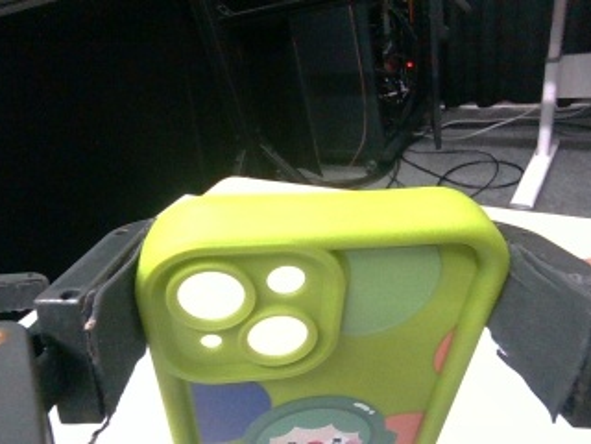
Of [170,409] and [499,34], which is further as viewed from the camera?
[499,34]

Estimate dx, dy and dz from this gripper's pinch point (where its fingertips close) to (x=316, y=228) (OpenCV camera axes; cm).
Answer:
(0.0, -0.5, -4.0)

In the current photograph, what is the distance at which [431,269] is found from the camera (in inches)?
3.13

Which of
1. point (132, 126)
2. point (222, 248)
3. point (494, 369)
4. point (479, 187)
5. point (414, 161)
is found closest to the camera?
point (222, 248)

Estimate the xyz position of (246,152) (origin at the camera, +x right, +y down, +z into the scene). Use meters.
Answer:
(-0.201, -0.282, 1.628)

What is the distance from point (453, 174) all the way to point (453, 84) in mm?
664

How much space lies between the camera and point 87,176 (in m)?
1.10

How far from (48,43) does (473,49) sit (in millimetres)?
1792

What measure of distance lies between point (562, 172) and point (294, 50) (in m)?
1.09

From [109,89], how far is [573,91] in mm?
1553

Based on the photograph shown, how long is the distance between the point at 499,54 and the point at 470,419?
2.04 metres

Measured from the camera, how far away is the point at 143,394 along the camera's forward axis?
34.9 cm

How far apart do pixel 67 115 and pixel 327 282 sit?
1173 mm

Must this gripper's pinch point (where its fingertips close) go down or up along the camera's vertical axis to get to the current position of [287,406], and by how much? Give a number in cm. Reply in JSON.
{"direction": "down", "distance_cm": 3.6}

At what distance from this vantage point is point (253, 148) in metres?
1.64

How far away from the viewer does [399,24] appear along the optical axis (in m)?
1.89

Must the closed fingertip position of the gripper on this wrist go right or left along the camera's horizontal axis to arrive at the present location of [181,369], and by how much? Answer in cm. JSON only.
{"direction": "left", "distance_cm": 2.7}

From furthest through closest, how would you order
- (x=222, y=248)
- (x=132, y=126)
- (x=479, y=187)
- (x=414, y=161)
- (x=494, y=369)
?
1. (x=414, y=161)
2. (x=479, y=187)
3. (x=132, y=126)
4. (x=494, y=369)
5. (x=222, y=248)

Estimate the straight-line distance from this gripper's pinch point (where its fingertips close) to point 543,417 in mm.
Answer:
252

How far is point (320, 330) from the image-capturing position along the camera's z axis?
0.264 feet

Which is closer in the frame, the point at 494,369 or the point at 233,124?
the point at 494,369

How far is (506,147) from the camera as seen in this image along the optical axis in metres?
1.76

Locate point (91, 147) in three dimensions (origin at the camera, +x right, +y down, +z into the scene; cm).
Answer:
(-57.7, -21.1, 110.3)

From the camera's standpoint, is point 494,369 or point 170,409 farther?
point 494,369

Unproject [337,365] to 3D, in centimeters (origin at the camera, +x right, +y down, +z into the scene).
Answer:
(0.9, 3.1, 8.8)

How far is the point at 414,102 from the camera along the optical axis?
1.92 meters

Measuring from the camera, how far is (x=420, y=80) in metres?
1.92
